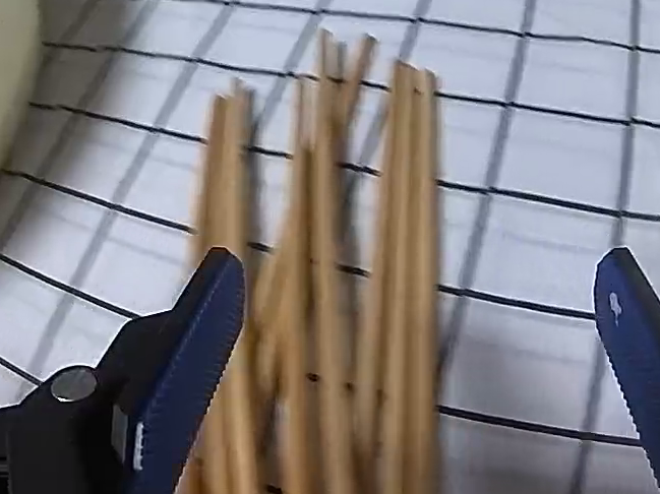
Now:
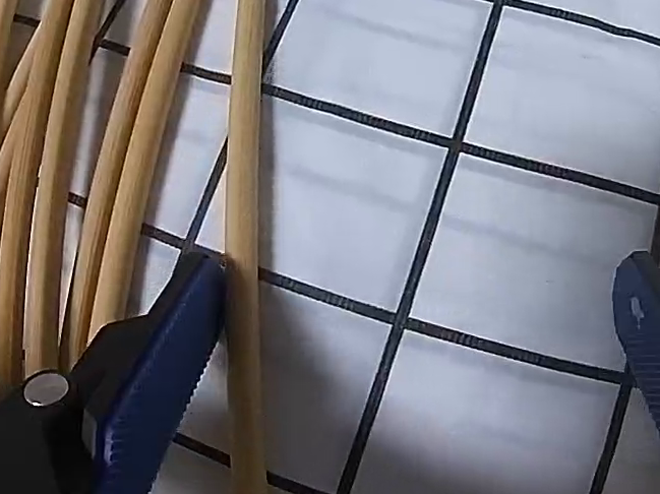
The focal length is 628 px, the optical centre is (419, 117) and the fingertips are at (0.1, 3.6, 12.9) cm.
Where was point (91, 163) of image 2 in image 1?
[351, 357]
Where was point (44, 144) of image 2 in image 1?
[313, 346]
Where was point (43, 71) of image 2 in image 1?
[295, 290]
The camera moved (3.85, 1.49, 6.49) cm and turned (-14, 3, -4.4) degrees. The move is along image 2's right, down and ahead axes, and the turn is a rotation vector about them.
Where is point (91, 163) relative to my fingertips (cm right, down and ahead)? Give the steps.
Same point in image 1: (351, 357)
Lens distortion: too large to triangulate
Estimated depth ≈ 13.0 cm
Right of the camera ≈ -7.6 cm
Down from the camera ≈ 1.1 cm
From the fingertips = (right, down, depth) − fingertips = (-7.6, 1.1, 13.0) − (0.1, 3.6, 12.9) = (-7.7, -2.5, 0.1) cm
Is that point where the fingertips would close? no
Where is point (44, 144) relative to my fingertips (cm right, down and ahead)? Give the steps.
Same point in image 1: (313, 346)
Lens distortion: too large to triangulate
Estimated depth ≈ 12.7 cm
Right of the camera ≈ -8.7 cm
Down from the camera ≈ 0.6 cm
From the fingertips = (right, down, depth) − fingertips = (-8.7, 0.6, 12.7) − (0.1, 3.6, 12.9) = (-8.8, -3.0, -0.2) cm
Is that point where the fingertips would close? no
